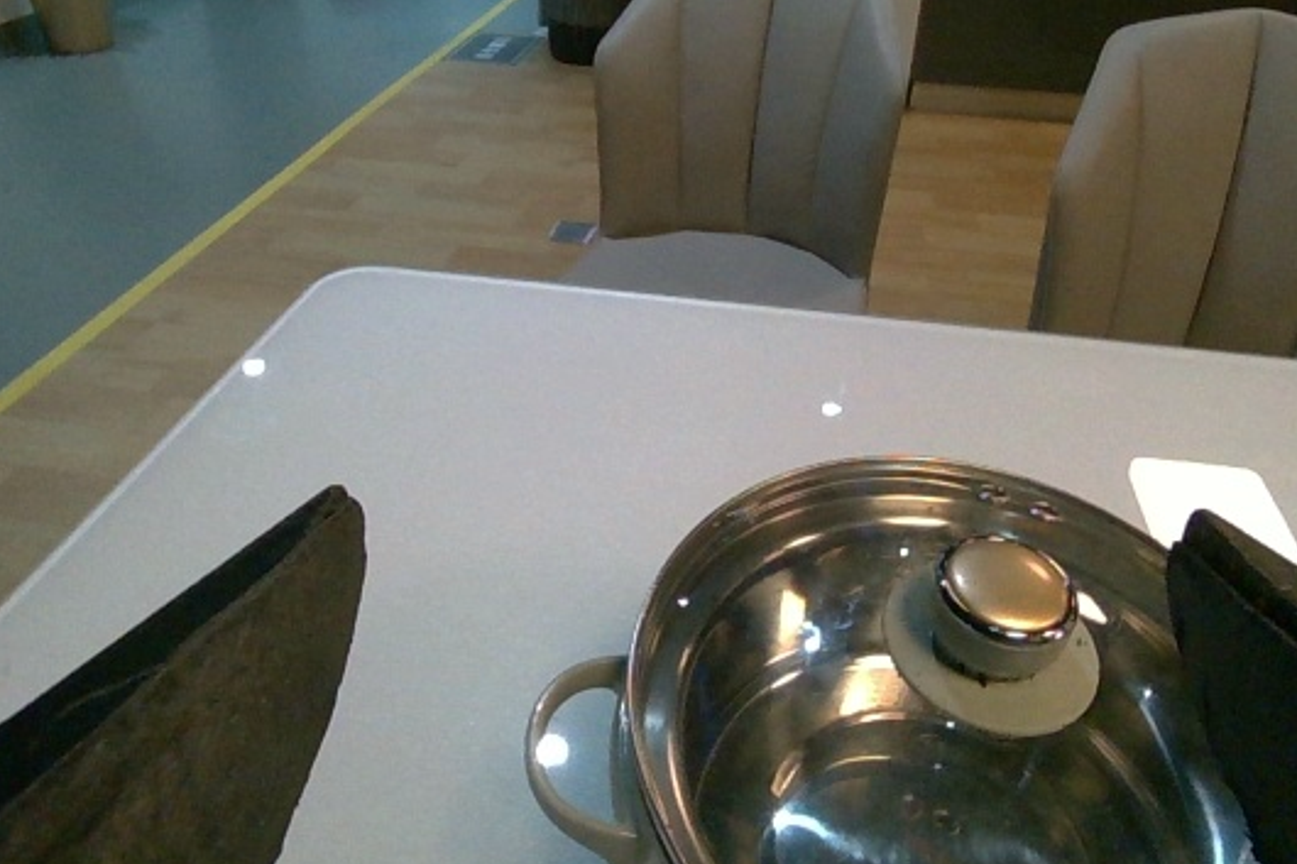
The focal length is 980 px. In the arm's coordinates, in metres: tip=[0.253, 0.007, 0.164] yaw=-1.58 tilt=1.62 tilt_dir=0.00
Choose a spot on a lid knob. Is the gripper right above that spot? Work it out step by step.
Lid knob: pixel (1007, 600)
Going straight down, the gripper lands: below the picture
Offset right in the picture: about 0.099 m
Offset up in the picture: about 0.149 m
Picture right, in the arm's axes = (cos(yaw), sin(yaw)) = (cos(-1.58), sin(-1.58)) = (-0.009, -1.000)
Picture up, in the arm's axes = (-sin(yaw), cos(yaw)) = (1.000, -0.009)
Move = offset right * picture right + offset up * picture up = 0.099 * (-0.009, -1.000) + 0.149 * (1.000, -0.009) = (0.148, -0.100) m
Goal = tip + move = (0.253, 0.007) + (0.148, -0.100) = (0.401, -0.093) m
Length of the move = sqrt(0.148^2 + (-0.100)^2) = 0.179 m
Lined up (within 0.02 m)? 0.179 >= 0.02, so no
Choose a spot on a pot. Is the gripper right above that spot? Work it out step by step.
Pot: pixel (725, 752)
Going straight down, the gripper lands: below the picture
Offset right in the picture: about 0.018 m
Offset up in the picture: about 0.180 m
Picture right, in the arm's axes = (cos(yaw), sin(yaw)) = (cos(-1.58), sin(-1.58)) = (-0.009, -1.000)
Picture up, in the arm's axes = (-sin(yaw), cos(yaw)) = (1.000, -0.009)
Move = offset right * picture right + offset up * picture up = 0.018 * (-0.009, -1.000) + 0.180 * (1.000, -0.009) = (0.180, -0.020) m
Goal = tip + move = (0.253, 0.007) + (0.180, -0.020) = (0.433, -0.013) m
Length of the move = sqrt(0.180^2 + (-0.020)^2) = 0.181 m
Lined up (within 0.02 m)? 0.181 >= 0.02, so no
